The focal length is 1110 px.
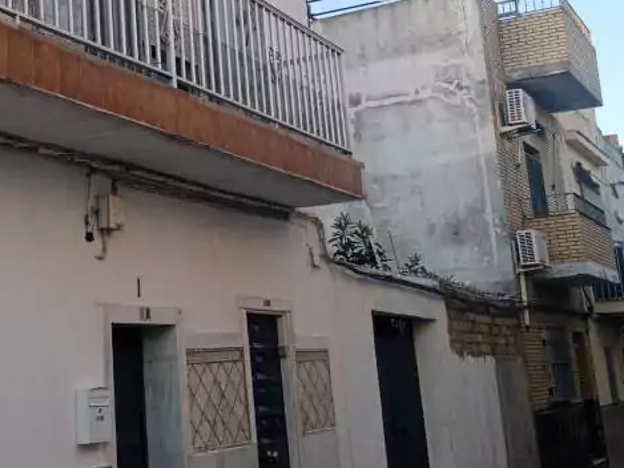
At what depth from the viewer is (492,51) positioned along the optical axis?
1875 centimetres

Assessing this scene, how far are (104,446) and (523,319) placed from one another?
1141 centimetres

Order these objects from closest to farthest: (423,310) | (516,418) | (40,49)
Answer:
1. (40,49)
2. (423,310)
3. (516,418)

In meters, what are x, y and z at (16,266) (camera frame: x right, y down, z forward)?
(-1.67, 0.19, 6.19)

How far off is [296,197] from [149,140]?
9.04 feet

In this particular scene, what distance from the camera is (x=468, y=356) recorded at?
46.0 ft

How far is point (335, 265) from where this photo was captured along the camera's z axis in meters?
10.7

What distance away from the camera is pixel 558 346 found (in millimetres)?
19995

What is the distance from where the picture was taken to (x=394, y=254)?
60.5ft

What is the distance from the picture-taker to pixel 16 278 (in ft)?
20.2

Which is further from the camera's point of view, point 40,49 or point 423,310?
point 423,310

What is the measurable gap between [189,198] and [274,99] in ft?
3.48

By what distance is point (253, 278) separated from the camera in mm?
9054

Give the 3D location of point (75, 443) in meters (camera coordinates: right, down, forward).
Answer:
(-1.38, 1.22, 6.49)

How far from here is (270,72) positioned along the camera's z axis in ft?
28.2

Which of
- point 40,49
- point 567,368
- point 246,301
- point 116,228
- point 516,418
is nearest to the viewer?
point 40,49

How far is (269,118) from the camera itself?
8294 mm

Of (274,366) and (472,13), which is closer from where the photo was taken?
(274,366)

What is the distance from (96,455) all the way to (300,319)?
3.37 metres

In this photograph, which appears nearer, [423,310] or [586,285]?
[423,310]

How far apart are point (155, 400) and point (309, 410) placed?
217 centimetres

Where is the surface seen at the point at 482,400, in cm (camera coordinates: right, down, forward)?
(205, 202, 1434)

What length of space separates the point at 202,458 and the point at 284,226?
267 cm
